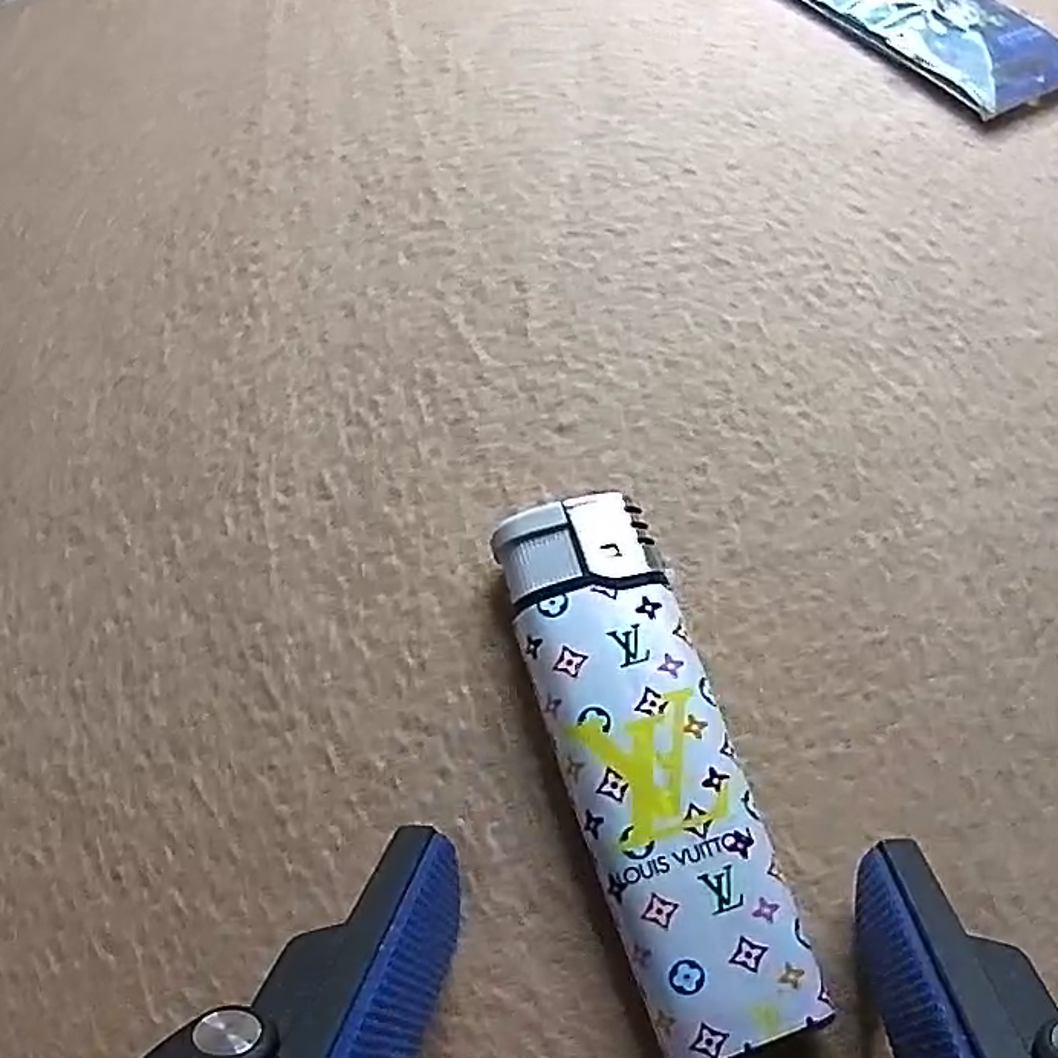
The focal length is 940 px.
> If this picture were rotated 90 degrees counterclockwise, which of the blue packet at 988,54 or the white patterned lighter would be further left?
the blue packet
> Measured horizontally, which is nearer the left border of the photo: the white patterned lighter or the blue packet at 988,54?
the white patterned lighter
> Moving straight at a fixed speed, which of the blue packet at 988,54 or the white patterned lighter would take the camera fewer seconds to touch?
the white patterned lighter
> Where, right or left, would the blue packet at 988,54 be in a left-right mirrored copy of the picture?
left
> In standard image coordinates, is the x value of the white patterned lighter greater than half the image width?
yes
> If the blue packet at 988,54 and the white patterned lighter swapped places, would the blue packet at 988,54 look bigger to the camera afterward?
yes
